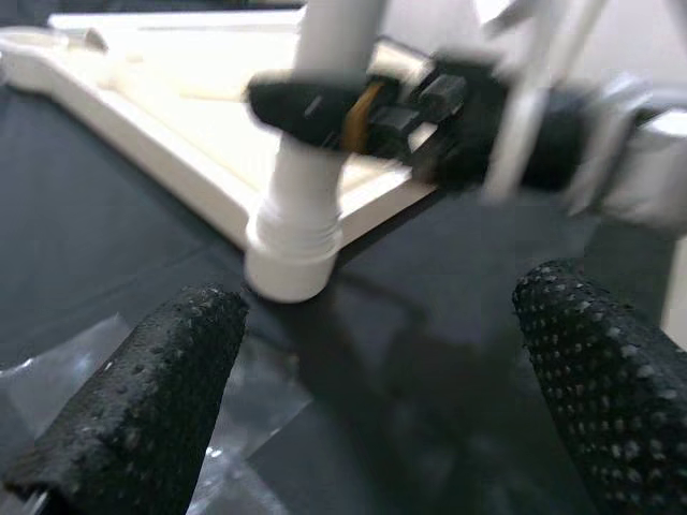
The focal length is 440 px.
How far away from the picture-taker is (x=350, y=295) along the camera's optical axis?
0.30 meters

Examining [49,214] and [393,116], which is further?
[49,214]

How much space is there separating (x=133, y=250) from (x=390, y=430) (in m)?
0.20

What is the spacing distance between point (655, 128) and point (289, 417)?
0.665ft

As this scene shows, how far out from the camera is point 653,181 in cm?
17.3

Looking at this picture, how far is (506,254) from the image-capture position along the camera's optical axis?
1.254ft

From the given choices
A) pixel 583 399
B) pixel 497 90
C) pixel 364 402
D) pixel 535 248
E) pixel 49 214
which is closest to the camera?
pixel 583 399

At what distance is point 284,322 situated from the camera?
264 mm

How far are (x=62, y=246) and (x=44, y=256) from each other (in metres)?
0.01

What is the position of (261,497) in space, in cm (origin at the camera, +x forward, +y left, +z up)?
(18.4, 3.6, -10.1)

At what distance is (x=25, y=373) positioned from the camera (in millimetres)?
205

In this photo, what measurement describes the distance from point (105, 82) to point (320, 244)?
26.7 cm

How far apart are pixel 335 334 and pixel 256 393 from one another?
63mm

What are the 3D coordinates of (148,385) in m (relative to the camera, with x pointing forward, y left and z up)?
(0.062, 0.028, -0.018)

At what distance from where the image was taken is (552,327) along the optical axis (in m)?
0.08

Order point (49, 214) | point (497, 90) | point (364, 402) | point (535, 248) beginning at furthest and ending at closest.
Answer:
1. point (535, 248)
2. point (49, 214)
3. point (364, 402)
4. point (497, 90)

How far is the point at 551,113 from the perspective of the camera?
177 mm

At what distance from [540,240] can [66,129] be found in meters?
0.45

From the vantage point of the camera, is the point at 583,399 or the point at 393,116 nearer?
the point at 583,399

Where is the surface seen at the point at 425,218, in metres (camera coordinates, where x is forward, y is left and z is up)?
(0.398, -0.072, 0.037)

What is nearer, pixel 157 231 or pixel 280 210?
pixel 280 210

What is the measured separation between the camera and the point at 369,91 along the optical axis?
0.19m

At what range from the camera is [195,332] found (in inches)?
2.95
